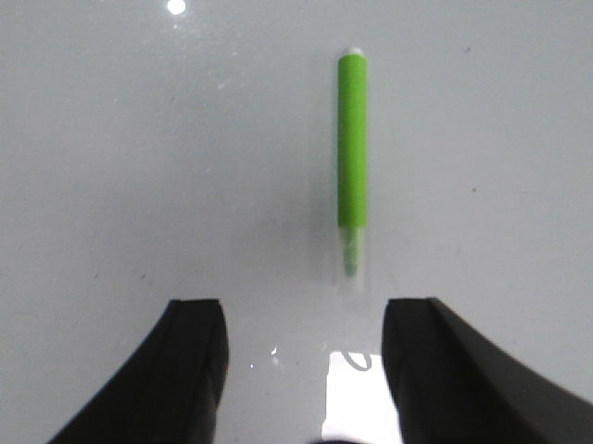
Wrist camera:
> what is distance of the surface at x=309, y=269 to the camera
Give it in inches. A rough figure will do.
10 in
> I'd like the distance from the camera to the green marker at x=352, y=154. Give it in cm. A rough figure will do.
26 cm
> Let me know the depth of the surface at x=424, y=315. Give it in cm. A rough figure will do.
10 cm
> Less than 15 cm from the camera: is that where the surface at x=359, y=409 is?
No
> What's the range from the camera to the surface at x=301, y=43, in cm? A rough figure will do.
27 cm
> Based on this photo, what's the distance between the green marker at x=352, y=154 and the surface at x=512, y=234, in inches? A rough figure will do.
4 in
